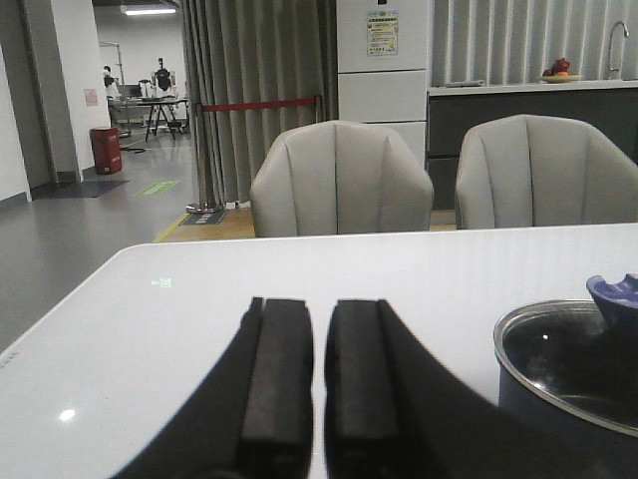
<question>I'd like to know which is nearer the camera: the surface at (531, 258) or the surface at (577, 222).</question>
<answer>The surface at (531, 258)</answer>
<question>I'd like to know which is nearer the camera: the surface at (153, 272) or the surface at (338, 397).</question>
<answer>The surface at (338, 397)</answer>
<question>I'd like to know which is nearer the camera: the surface at (560, 128) or the surface at (475, 407).</question>
<answer>The surface at (475, 407)</answer>
<question>Looking at this photo, what's the depth of the surface at (334, 176) in centimeters?</question>
<answer>134.1 cm</answer>
